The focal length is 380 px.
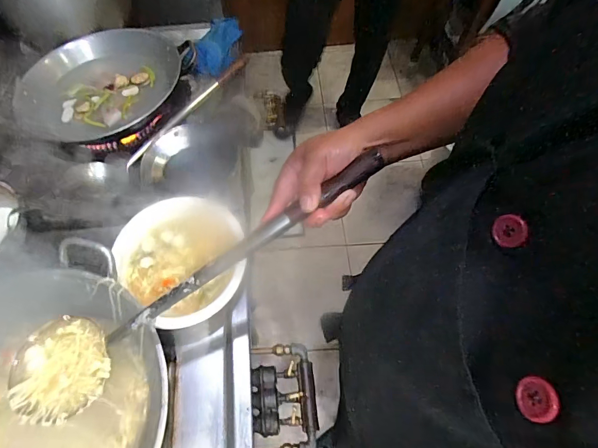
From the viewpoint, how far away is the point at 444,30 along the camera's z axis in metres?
1.728

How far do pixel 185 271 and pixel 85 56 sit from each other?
0.612 metres

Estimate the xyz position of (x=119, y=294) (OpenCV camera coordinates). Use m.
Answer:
(-0.270, 0.107, 0.543)

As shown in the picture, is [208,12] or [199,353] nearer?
[199,353]

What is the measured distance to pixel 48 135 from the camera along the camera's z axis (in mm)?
754

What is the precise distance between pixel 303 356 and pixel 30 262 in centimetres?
53.4

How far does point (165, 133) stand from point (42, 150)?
245 mm

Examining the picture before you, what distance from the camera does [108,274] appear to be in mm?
554

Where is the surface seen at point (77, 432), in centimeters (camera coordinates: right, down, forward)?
(-32.4, 30.5, 52.2)

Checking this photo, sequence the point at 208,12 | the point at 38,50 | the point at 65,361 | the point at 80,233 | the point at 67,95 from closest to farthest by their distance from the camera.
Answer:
the point at 65,361 → the point at 80,233 → the point at 67,95 → the point at 38,50 → the point at 208,12

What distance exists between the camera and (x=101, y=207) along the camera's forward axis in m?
0.705

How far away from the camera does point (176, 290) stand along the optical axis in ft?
1.425

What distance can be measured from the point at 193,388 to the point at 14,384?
0.831ft

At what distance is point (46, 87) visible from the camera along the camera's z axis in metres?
0.806

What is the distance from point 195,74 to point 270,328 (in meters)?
0.972

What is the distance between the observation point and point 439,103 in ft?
1.361

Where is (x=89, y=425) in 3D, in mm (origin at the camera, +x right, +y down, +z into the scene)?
(-307, 295, 526)

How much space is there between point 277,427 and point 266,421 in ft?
0.063

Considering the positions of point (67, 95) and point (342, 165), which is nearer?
point (342, 165)

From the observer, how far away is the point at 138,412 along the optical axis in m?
0.528

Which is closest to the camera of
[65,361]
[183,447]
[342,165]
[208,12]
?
[342,165]

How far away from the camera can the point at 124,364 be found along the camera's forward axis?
54.2 cm

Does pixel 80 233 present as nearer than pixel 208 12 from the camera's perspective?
Yes
